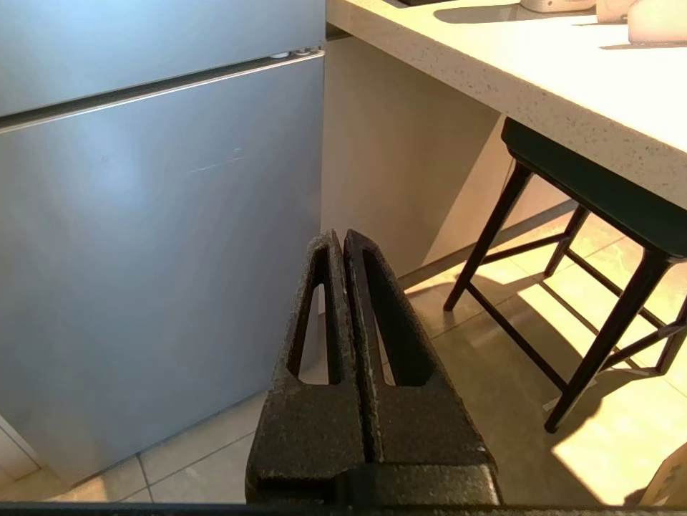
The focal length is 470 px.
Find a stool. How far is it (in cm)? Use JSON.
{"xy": [602, 208], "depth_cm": 75.9}
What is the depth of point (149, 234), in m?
0.69
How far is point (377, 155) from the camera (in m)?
0.95
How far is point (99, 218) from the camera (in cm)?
63.4
